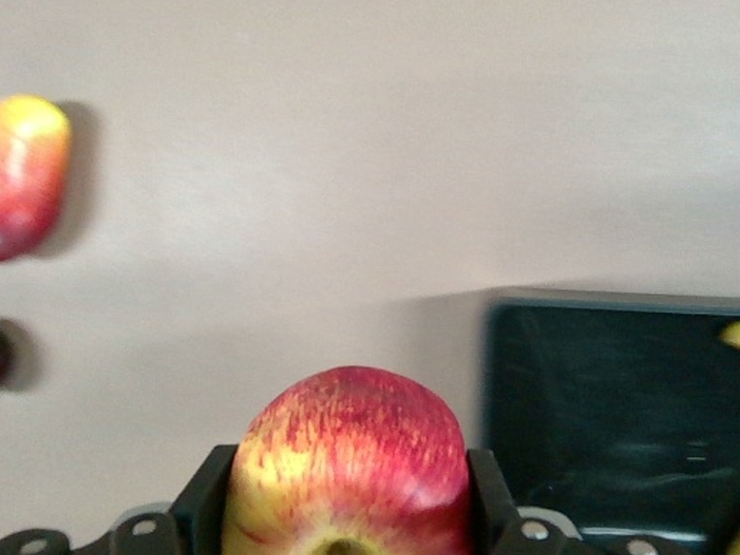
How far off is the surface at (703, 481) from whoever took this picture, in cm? 37.9 cm
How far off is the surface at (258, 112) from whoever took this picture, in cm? 39.0 cm
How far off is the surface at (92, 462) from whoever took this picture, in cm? 44.7 cm
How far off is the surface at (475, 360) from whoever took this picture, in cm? 39.2 cm
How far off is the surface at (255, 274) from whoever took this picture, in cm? 40.6 cm
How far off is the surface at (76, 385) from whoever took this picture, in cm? 44.0 cm
